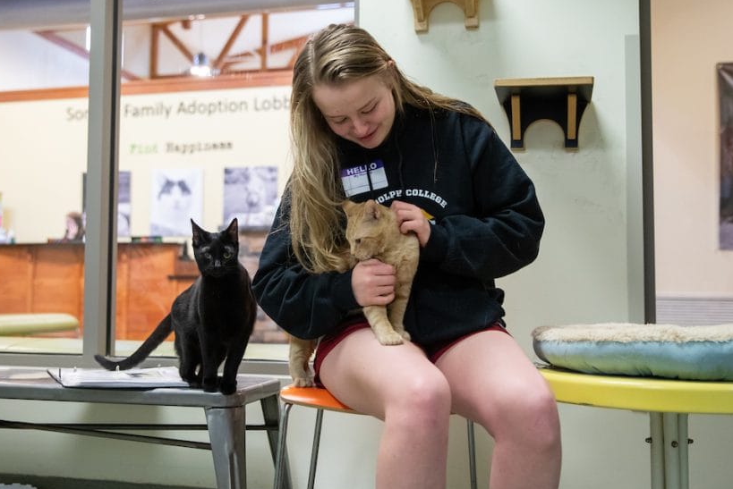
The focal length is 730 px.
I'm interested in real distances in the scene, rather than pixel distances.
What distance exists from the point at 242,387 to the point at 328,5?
248cm

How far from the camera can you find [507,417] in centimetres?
110

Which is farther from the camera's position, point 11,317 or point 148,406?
point 11,317

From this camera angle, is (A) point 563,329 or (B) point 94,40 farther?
(B) point 94,40

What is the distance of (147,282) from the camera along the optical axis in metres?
4.29

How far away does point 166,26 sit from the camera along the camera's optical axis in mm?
4985

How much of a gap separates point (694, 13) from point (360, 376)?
3.87 metres

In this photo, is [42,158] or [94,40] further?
[42,158]

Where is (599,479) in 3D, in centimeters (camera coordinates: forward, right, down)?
(194, 61, 62)

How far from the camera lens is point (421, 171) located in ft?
4.66

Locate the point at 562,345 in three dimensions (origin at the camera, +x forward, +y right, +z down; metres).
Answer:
(1.21, 0.32, 0.17)

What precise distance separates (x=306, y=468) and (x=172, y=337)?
58 cm

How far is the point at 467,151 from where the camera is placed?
4.67ft

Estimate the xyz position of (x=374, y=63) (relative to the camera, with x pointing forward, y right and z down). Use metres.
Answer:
(1.30, 0.01, -0.32)

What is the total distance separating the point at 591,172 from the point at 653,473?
3.23ft

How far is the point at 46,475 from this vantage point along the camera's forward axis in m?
2.26

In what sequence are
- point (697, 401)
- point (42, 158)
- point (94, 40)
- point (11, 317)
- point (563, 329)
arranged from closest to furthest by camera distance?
point (697, 401), point (563, 329), point (94, 40), point (11, 317), point (42, 158)

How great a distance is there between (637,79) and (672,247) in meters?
2.56

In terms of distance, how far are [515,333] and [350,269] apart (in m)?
0.80

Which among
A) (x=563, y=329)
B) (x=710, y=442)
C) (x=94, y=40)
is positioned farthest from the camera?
(x=94, y=40)

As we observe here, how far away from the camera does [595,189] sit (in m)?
1.97

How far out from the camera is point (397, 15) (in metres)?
2.07

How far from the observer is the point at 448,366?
1277 mm
